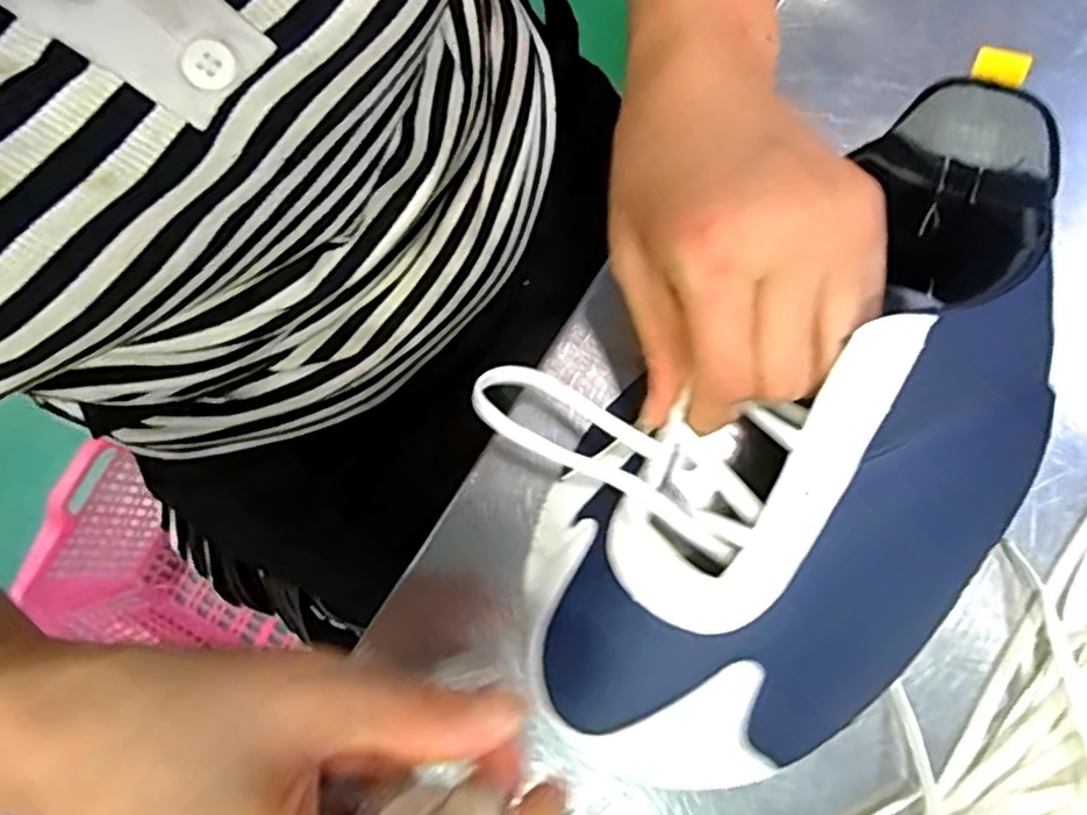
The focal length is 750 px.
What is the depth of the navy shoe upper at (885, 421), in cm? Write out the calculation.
Endpoints: (1059, 145), (552, 721)
Actual size: about 25.9 cm
Apparent size = sqrt((1059 - 552)^2 + (721 - 145)^2) = 767 px
Distance from the camera = focal length * actual size / apparent size = 750 * 25.9 / 767 = 25.3 cm
